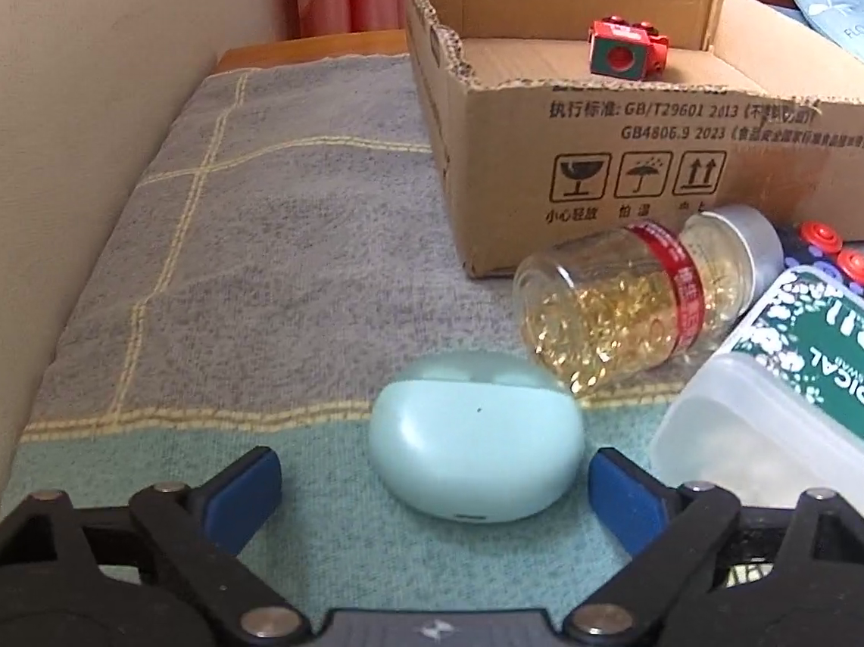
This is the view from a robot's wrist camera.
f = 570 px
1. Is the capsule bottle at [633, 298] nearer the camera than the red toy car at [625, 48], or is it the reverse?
The capsule bottle is closer.
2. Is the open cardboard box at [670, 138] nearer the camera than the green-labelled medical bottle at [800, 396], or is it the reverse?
The green-labelled medical bottle is closer.
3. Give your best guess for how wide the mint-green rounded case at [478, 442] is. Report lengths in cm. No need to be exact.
I'd put it at 6 cm.
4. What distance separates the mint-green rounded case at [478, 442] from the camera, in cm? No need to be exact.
It's roughly 14 cm from the lens.
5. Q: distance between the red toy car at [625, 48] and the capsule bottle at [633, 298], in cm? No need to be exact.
They're about 23 cm apart.
